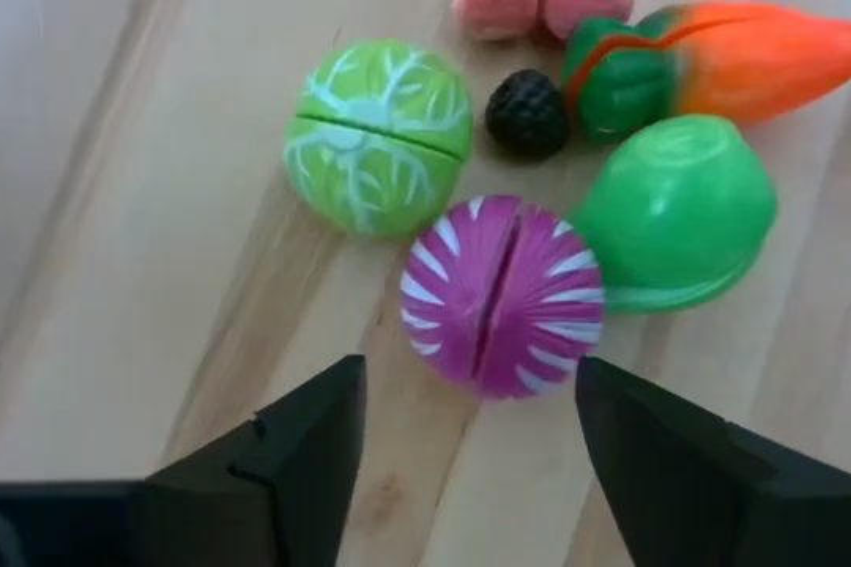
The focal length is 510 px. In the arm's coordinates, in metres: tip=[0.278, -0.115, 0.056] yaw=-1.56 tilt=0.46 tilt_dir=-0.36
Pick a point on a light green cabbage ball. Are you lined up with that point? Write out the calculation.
Light green cabbage ball: pixel (375, 137)
Where the gripper would land: (455, 371)
Offset right in the image ≈ -0.020 m
Offset up in the image ≈ 0.056 m
Image right, in the arm's axes = (cos(yaw), sin(yaw)) = (cos(-1.56), sin(-1.56)) = (0.011, -1.000)
Image up, in the arm's axes = (-sin(yaw), cos(yaw)) = (1.000, 0.011)
Move = offset right · image right + offset up · image up = -0.020 · (0.011, -1.000) + 0.056 · (1.000, 0.011) = (0.056, 0.021) m
New position = tip + move = (0.278, -0.115) + (0.056, 0.021) = (0.334, -0.094) m
Length of the move = √(0.056² + 0.021²) = 0.060 m
Lined up (within 0.02 m)? 0.060 ≥ 0.02, so no
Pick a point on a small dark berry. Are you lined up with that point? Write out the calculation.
Small dark berry: pixel (527, 114)
Where the gripper would land: (455, 371)
Offset right in the image ≈ 0.025 m
Offset up in the image ≈ 0.073 m
Image right, in the arm's axes = (cos(yaw), sin(yaw)) = (cos(-1.56), sin(-1.56)) = (0.011, -1.000)
Image up, in the arm's axes = (-sin(yaw), cos(yaw)) = (1.000, 0.011)
Move = offset right · image right + offset up · image up = 0.025 · (0.011, -1.000) + 0.073 · (1.000, 0.011) = (0.073, -0.024) m
New position = tip + move = (0.278, -0.115) + (0.073, -0.024) = (0.351, -0.139) m
Length of the move = √(0.073² + (-0.024)²) = 0.077 m
Lined up (within 0.02 m)? 0.077 ≥ 0.02, so no
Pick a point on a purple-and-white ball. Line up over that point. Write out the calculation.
Purple-and-white ball: pixel (503, 295)
Where the gripper would land: (455, 371)
Offset right in the image ≈ 0.010 m
Offset up in the image ≈ 0.019 m
Image right, in the arm's axes = (cos(yaw), sin(yaw)) = (cos(-1.56), sin(-1.56)) = (0.011, -1.000)
Image up, in the arm's axes = (-sin(yaw), cos(yaw)) = (1.000, 0.011)
Move = offset right · image right + offset up · image up = 0.010 · (0.011, -1.000) + 0.019 · (1.000, 0.011) = (0.019, -0.010) m
New position = tip + move = (0.278, -0.115) + (0.019, -0.010) = (0.297, -0.125) m
Length of the move = √(0.019² + (-0.010)²) = 0.021 m
Lined up before moving (within 0.02 m)? 0.021 ≥ 0.02, so no
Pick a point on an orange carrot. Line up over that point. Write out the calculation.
Orange carrot: pixel (739, 62)
Where the gripper would land: (455, 371)
Offset right in the image ≈ 0.081 m
Offset up in the image ≈ 0.084 m
Image right, in the arm's axes = (cos(yaw), sin(yaw)) = (cos(-1.56), sin(-1.56)) = (0.011, -1.000)
Image up, in the arm's axes = (-sin(yaw), cos(yaw)) = (1.000, 0.011)
Move = offset right · image right + offset up · image up = 0.081 · (0.011, -1.000) + 0.084 · (1.000, 0.011) = (0.085, -0.080) m
New position = tip + move = (0.278, -0.115) + (0.085, -0.080) = (0.363, -0.195) m
Length of the move = √(0.085² + (-0.080)²) = 0.117 m
Lined up before moving (within 0.02 m)? 0.117 ≥ 0.02, so no
